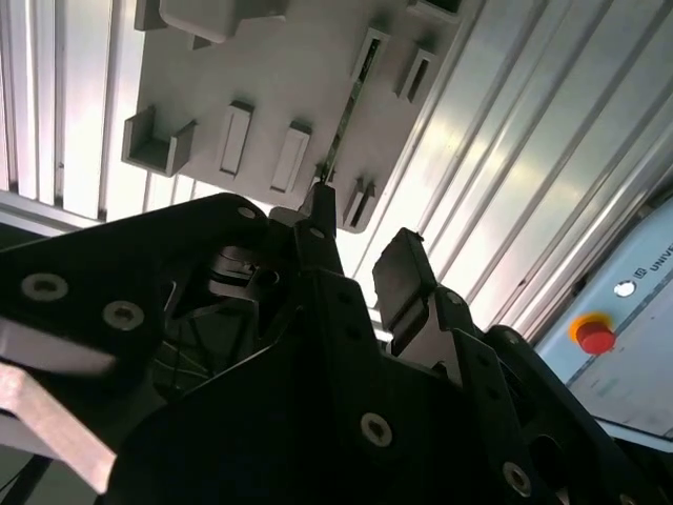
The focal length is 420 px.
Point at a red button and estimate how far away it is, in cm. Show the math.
Position in the image: (596, 339)
Endpoints: (596, 322), (596, 354)
Apparent size = 354 - 322 = 32 px
Actual size ≈ 2.9 cm
Depth = focal length · actual size / apparent size = 420 · 2.9 / 32 = 38.1 cm
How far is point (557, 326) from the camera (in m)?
0.390
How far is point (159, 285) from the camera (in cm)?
7.9
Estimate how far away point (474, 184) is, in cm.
35.1
